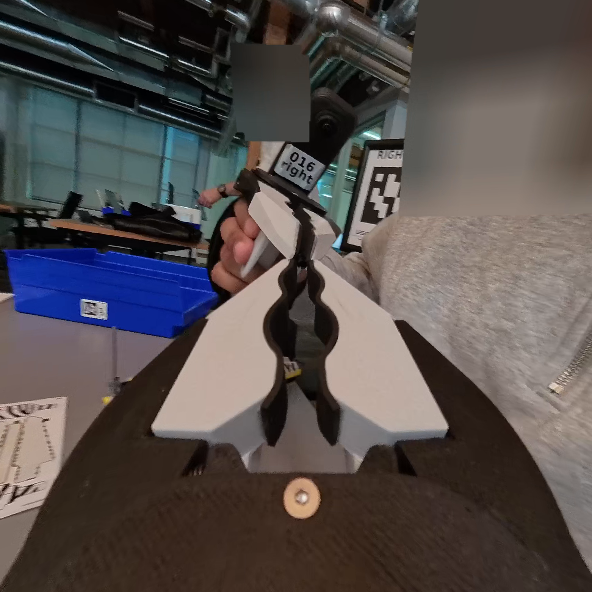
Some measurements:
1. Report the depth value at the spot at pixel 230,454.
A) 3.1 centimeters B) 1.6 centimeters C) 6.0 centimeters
C
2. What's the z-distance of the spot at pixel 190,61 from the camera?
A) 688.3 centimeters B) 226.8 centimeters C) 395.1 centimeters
C
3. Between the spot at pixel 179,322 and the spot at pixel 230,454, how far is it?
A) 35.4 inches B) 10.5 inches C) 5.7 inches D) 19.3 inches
D
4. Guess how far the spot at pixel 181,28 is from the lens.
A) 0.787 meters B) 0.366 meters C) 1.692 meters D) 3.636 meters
D
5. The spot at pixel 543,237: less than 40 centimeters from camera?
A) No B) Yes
B
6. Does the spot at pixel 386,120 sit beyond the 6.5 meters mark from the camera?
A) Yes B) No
B
